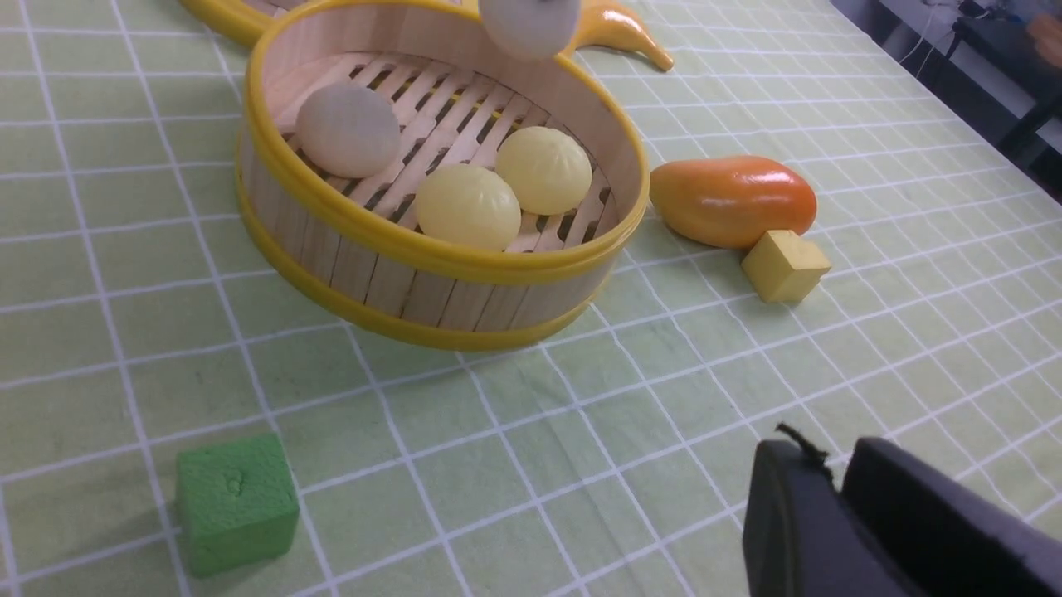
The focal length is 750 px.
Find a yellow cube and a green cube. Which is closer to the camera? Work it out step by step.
Yellow cube: at (783, 264), depth ≈ 48.6 cm
Green cube: at (237, 500), depth ≈ 26.1 cm
Comparison: 26.1 < 48.6
Closer to the camera: green cube
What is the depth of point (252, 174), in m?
0.359
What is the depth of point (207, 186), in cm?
39.3
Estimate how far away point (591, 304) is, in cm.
44.2
